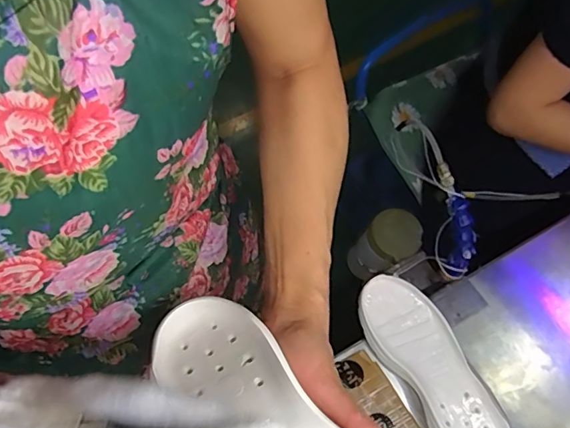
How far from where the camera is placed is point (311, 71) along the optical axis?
0.377 m

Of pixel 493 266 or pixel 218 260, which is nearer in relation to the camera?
pixel 218 260

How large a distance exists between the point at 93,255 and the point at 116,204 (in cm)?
4.1

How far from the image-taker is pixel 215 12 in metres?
0.213

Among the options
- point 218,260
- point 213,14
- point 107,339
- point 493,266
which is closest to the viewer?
point 213,14

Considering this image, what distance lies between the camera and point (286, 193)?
37.6cm

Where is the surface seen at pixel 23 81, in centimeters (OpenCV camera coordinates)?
(-9.7, -4.9, 17.5)

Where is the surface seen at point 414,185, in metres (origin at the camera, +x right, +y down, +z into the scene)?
(0.249, -0.053, 0.979)

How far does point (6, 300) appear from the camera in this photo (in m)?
0.254

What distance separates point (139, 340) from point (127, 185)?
0.194 metres

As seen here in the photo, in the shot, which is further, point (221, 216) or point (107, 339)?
point (221, 216)

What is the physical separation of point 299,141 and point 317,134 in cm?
1.4

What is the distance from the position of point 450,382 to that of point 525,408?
89mm

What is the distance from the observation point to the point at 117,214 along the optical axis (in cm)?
24.5

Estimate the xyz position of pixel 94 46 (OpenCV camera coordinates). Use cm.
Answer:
(-7.5, -6.6, 18.9)

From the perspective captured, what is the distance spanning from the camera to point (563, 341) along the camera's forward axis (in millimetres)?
618

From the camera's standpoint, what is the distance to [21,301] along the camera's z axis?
10.25 inches

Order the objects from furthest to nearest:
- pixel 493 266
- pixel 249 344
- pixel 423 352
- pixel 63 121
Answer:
pixel 493 266, pixel 423 352, pixel 249 344, pixel 63 121

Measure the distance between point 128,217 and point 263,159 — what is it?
0.168 m

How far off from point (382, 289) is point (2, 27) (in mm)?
532

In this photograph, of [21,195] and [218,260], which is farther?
[218,260]

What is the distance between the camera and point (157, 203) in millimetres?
267

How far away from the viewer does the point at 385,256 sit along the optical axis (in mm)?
685
